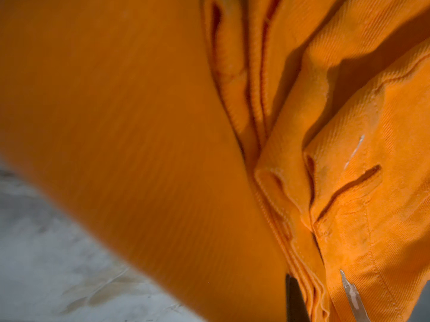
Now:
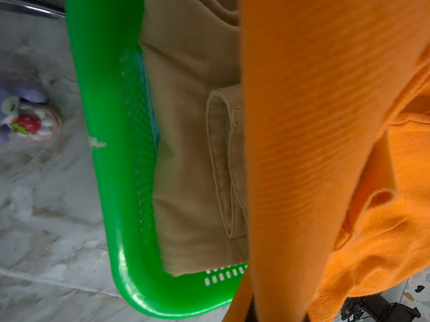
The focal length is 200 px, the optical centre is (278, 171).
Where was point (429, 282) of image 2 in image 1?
out of view
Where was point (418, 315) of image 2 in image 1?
out of view
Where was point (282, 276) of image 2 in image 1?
moved
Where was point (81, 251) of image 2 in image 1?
out of view
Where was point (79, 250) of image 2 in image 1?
out of view
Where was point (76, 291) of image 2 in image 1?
out of view
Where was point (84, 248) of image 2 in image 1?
out of view
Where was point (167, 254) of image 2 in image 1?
out of view
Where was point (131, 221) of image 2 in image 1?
out of view
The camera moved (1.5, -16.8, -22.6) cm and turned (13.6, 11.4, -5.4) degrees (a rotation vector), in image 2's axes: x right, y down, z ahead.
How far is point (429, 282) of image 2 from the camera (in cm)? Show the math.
Same point in image 1: out of view, so can't triangulate
Depth by eye ≈ 71.7 cm
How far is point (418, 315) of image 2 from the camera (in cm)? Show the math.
Same point in image 1: out of view, so can't triangulate
Depth by eye ≈ 50.1 cm
